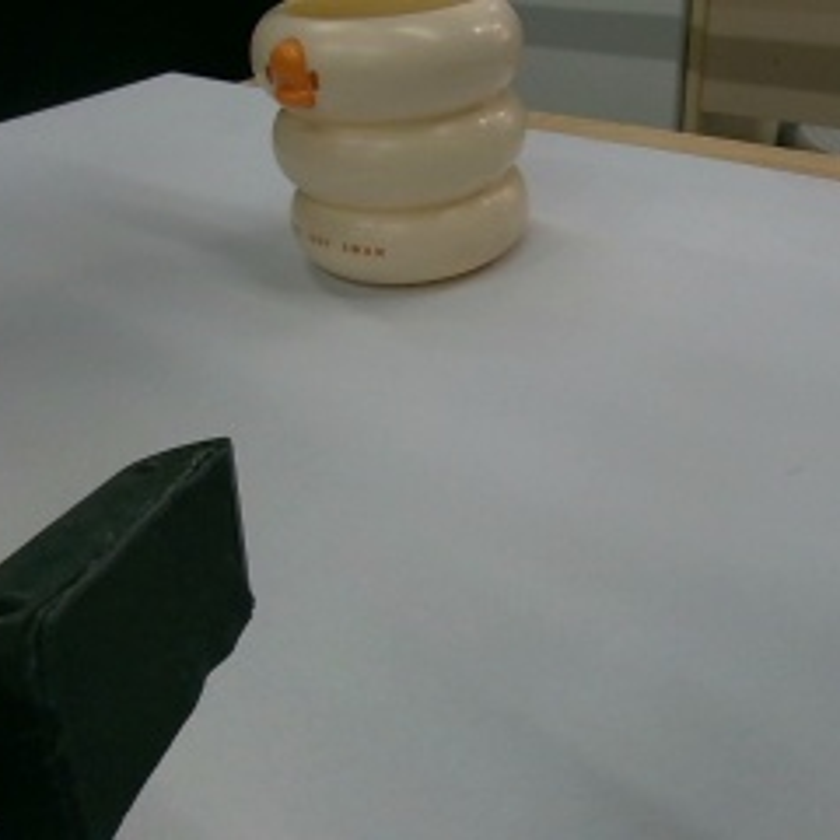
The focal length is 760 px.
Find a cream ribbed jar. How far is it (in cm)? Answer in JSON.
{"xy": [383, 75], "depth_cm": 25.8}
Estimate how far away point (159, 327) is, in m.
0.297
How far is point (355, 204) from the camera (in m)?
0.288
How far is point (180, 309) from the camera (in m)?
0.308
